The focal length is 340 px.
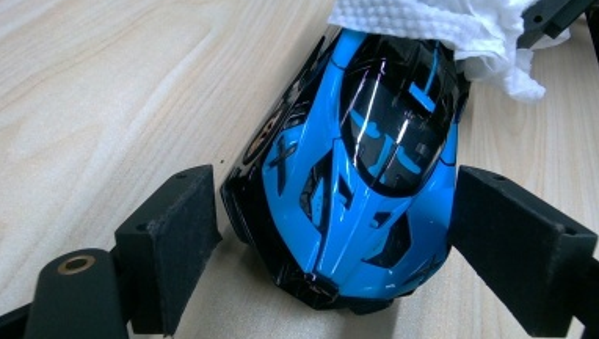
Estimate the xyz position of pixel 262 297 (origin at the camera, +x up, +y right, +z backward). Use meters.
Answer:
(-0.040, -0.011, -0.107)

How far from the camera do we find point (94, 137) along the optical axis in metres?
0.121

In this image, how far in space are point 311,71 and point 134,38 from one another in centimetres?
9.6

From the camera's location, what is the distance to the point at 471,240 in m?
0.082

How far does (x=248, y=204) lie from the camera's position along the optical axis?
3.36 inches

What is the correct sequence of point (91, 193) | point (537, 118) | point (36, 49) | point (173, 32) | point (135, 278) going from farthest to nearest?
point (537, 118) > point (173, 32) > point (36, 49) > point (91, 193) > point (135, 278)

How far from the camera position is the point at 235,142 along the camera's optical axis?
0.437ft

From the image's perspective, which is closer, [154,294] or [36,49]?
[154,294]

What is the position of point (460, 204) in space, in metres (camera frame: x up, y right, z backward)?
(-0.009, 0.041, -0.086)

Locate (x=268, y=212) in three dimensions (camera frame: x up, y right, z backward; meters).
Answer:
(-0.010, -0.007, -0.083)

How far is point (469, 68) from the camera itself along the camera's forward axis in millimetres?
122

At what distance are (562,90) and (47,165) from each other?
26.6cm

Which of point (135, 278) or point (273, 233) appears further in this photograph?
point (273, 233)

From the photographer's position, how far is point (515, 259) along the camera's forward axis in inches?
2.70

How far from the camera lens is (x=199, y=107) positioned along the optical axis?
138 millimetres

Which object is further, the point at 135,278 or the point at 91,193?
the point at 91,193

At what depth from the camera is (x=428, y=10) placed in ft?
0.337

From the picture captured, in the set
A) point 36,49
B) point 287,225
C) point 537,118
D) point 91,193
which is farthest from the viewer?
point 537,118

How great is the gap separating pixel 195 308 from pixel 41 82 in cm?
10.2

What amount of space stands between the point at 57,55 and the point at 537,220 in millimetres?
168

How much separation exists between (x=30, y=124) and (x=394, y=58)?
12.4 cm

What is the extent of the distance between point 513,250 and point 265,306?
7.0 cm

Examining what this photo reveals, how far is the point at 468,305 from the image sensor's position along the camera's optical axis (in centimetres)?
12.0
